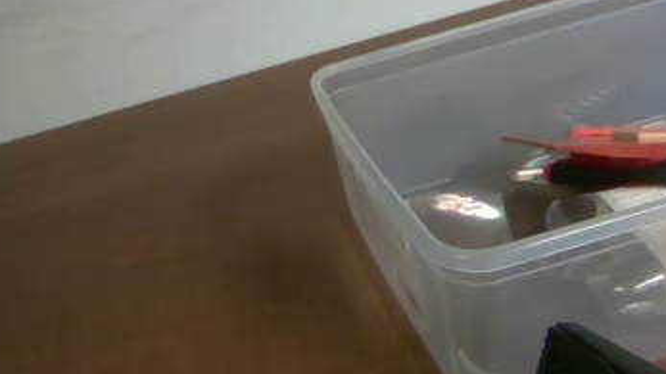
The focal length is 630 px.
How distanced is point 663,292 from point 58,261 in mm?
348

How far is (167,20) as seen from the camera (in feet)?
1.897

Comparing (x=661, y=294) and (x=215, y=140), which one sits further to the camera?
(x=215, y=140)

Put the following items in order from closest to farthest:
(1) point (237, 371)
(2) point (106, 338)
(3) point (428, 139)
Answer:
(1) point (237, 371), (2) point (106, 338), (3) point (428, 139)

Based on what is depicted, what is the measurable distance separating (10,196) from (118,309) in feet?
0.653

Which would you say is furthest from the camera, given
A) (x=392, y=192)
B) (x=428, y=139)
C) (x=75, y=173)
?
(x=75, y=173)

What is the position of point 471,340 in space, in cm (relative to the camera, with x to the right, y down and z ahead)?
(5.3, 5.9, 25.7)

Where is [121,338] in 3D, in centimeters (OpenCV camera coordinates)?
(-11.9, 8.5, 34.5)

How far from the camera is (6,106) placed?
0.569 metres

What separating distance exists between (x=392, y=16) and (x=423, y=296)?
1.433ft

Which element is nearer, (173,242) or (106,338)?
(106,338)

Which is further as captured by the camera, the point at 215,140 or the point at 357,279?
the point at 215,140

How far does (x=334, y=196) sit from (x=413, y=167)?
2.28 inches

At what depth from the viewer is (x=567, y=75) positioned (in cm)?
40.4

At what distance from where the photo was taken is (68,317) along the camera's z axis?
0.364m

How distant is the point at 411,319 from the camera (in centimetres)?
32.6

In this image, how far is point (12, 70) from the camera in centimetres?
55.4

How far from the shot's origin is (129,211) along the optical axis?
1.465 feet

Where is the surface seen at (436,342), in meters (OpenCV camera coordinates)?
(0.044, 0.068, 0.289)

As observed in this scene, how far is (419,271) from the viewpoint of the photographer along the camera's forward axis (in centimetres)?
26.0

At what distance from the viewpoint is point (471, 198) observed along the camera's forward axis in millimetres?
406

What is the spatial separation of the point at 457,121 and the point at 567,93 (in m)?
0.074

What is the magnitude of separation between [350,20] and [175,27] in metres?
0.179
